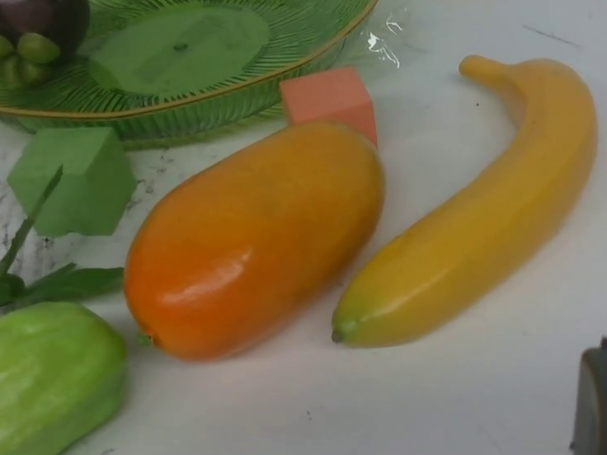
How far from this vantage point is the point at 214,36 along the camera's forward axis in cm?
45.4

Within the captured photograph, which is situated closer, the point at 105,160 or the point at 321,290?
the point at 321,290

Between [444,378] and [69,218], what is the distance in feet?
0.587

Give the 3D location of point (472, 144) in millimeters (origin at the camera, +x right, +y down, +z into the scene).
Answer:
(79, -39, 347)

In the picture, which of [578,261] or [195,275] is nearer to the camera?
[195,275]

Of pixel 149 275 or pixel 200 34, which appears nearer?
pixel 149 275

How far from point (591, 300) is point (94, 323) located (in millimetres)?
175

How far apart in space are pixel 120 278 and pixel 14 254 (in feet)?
0.134

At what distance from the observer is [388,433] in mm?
243

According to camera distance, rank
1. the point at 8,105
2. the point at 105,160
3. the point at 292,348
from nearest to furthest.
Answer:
1. the point at 292,348
2. the point at 105,160
3. the point at 8,105

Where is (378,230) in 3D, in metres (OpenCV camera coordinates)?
(0.032, 0.001, 0.315)

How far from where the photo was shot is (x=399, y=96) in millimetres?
385

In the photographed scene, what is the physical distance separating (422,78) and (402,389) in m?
0.197

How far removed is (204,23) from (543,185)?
10.45 inches

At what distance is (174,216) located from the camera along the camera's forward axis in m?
0.259

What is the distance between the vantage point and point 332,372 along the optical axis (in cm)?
26.6

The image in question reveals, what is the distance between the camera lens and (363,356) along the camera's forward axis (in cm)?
26.8

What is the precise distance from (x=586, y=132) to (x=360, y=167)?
100 mm

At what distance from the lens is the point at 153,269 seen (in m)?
0.247

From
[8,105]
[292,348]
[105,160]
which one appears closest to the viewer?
[292,348]

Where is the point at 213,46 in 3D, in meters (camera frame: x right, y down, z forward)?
(-0.052, -0.105, 0.445)

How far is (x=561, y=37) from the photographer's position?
40.3 centimetres

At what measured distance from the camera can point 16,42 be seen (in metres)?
0.413
